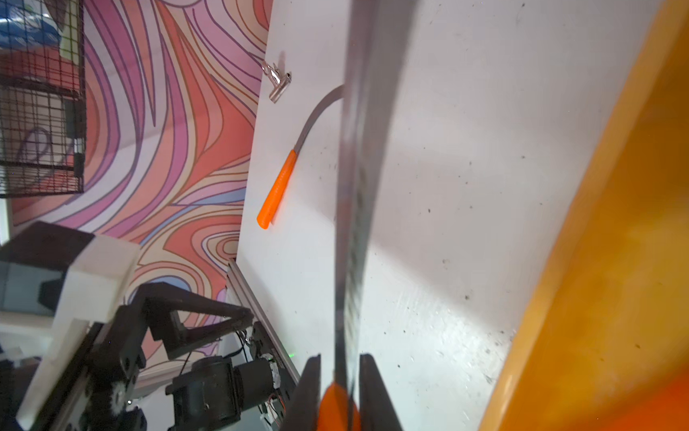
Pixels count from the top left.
**Question:** please estimate depth for the surface at [124, 336]
(A) 15 inches
(B) 2 inches
(C) 3 inches
(D) 7 inches
**Answer:** D

**Question:** Has the silver clip near [278, 79] got more than 27 inches of space between it and the camera?
(A) No
(B) Yes
**Answer:** A

**Question:** Distance of the surface at [196, 232] from the lens?
(A) 34 inches
(B) 47 inches
(C) 24 inches
**Answer:** C

**Question:** I need the actual distance from the surface at [422, 323] to the silver clip near [278, 79], not the on-screen one.
(A) 5 inches
(B) 16 inches
(C) 9 inches
**Answer:** B

**Question:** Camera distance of the surface at [91, 76]?
(A) 8 inches
(B) 17 inches
**Answer:** B

**Question:** How much distance separates the camera from the surface at [513, 261]?
(A) 4 inches
(B) 7 inches
(C) 5 inches
(D) 11 inches
**Answer:** B

**Question:** Which is at less depth: the surface at [298, 229] or the surface at [254, 297]?
(A) the surface at [254, 297]
(B) the surface at [298, 229]
**Answer:** B

**Question:** Estimate the distance from the camera to the surface at [422, 323].
(A) 10 inches
(B) 5 inches
**Answer:** A

